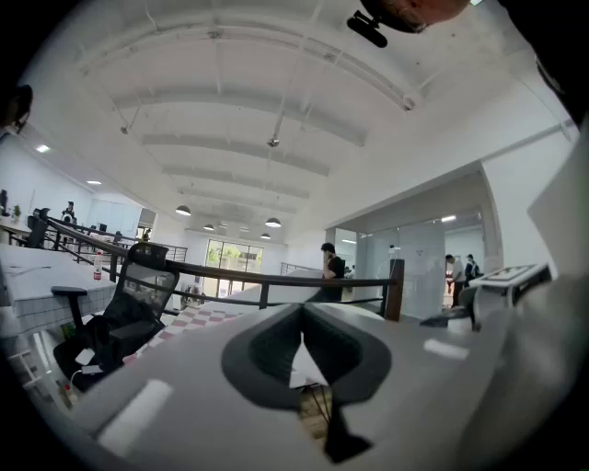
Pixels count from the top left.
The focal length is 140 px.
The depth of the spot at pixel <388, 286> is 151 cm.
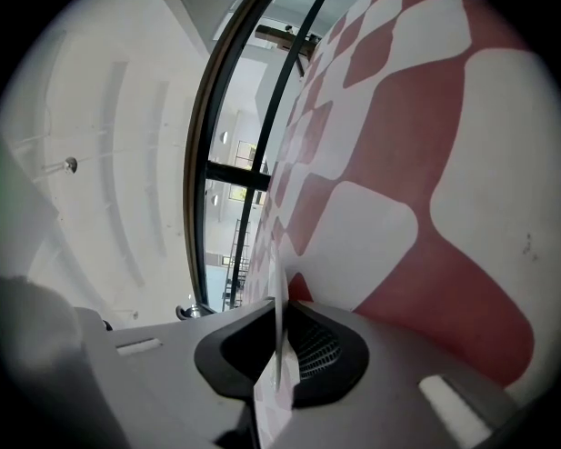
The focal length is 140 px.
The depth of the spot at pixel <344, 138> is 9 cm.
